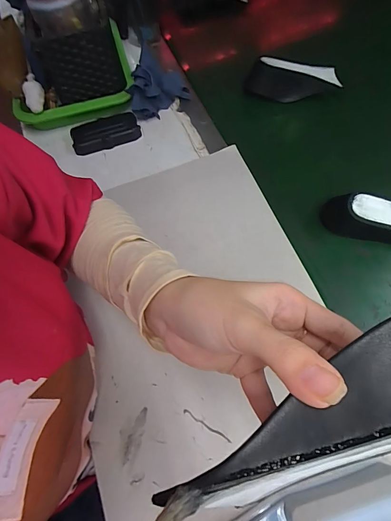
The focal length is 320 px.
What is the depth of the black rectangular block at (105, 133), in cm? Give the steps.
Endpoints: (72, 145), (140, 127)
True size: about 11.6 cm
Size in the image = sqrt((140 - 72)^2 + (145 - 127)^2) = 70 px
Depth = focal length * true size / size in the image = 320 * 11.6 / 70 = 53.0 cm
